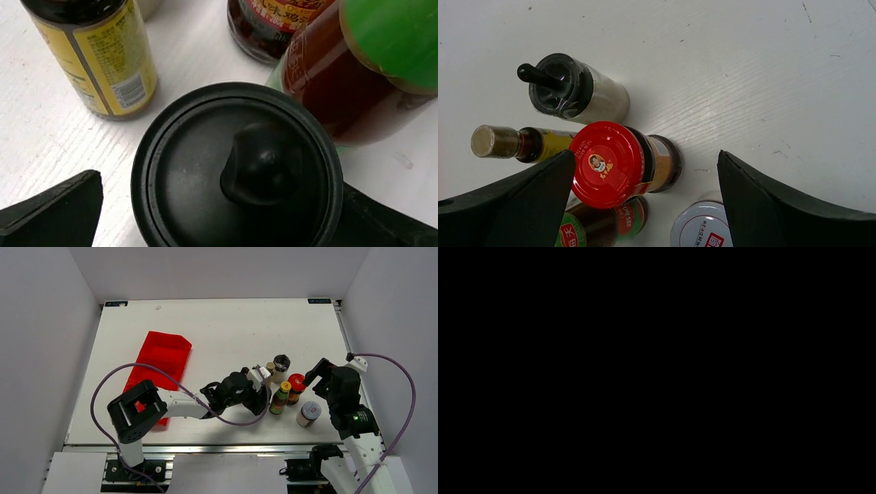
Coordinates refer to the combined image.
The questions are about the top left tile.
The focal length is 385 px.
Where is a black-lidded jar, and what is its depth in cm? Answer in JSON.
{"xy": [237, 187], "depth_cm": 8.9}
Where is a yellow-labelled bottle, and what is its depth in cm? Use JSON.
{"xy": [85, 16], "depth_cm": 12.1}
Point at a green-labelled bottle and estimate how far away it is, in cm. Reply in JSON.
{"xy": [403, 25], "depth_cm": 8.6}
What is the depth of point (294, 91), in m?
0.137
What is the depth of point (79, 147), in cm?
21.3
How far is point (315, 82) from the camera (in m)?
0.124
